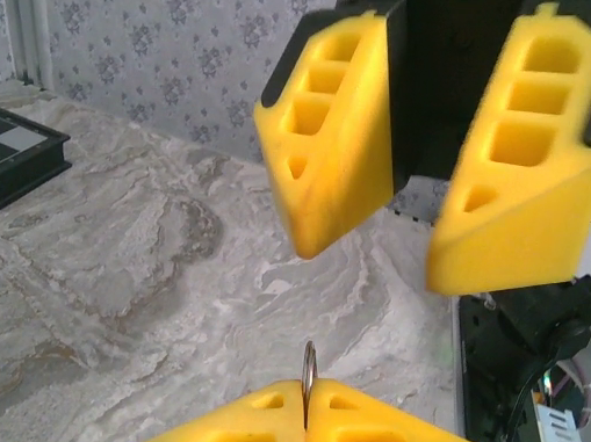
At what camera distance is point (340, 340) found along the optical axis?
0.46 meters

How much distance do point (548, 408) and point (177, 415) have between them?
369mm

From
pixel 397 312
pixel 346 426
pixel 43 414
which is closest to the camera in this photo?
pixel 346 426

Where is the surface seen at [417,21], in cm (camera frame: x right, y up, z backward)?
(3.5, 5.8, -13.3)

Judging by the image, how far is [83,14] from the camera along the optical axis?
0.72 m

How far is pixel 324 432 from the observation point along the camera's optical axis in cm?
6.8

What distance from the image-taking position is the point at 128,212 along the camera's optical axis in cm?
53.8

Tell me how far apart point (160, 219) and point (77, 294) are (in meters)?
0.14

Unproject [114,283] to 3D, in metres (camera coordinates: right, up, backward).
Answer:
(-0.179, -0.062, -0.449)

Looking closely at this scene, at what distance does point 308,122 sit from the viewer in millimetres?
114

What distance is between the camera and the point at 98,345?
0.39 m

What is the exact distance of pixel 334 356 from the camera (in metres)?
0.44

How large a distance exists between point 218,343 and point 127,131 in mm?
396

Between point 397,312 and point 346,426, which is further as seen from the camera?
point 397,312

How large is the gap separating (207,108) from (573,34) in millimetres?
706

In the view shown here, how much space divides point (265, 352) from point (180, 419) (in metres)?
0.10

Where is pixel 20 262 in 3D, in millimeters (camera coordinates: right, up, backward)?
(-269, -41, -442)

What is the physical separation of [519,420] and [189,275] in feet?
1.16

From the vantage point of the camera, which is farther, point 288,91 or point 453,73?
point 453,73

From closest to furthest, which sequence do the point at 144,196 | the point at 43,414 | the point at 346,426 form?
the point at 346,426 → the point at 43,414 → the point at 144,196

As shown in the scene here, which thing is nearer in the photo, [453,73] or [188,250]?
[453,73]

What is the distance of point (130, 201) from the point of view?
55.5cm

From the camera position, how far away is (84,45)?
747 millimetres
